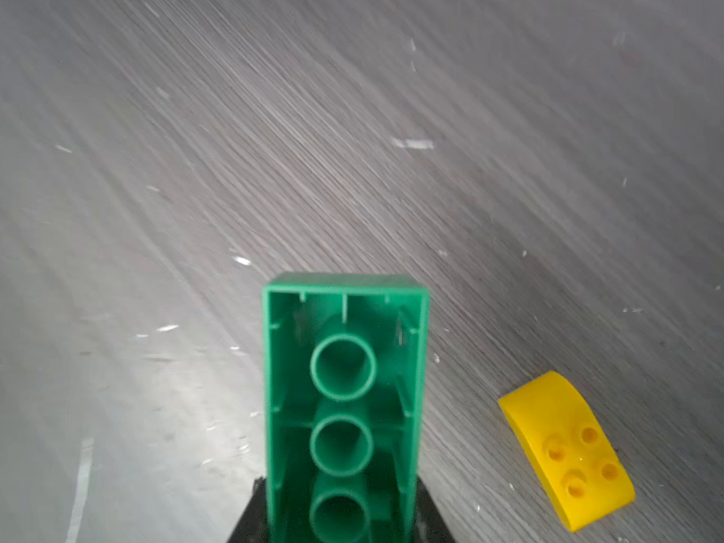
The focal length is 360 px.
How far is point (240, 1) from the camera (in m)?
0.222
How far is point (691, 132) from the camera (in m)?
0.187
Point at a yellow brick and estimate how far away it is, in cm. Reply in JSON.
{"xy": [568, 450], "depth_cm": 15.9}
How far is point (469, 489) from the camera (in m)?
0.180
